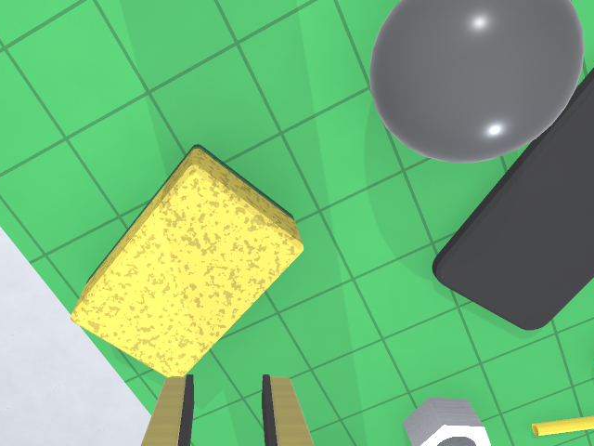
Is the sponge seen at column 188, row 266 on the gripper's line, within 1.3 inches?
yes
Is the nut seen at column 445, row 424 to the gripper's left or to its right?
right
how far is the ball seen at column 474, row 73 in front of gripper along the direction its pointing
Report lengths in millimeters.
51 millimeters
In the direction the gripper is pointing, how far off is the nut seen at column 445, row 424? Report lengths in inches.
4.0 inches
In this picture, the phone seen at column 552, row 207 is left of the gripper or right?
right
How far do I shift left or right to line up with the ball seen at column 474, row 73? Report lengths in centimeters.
right 7.2 centimeters
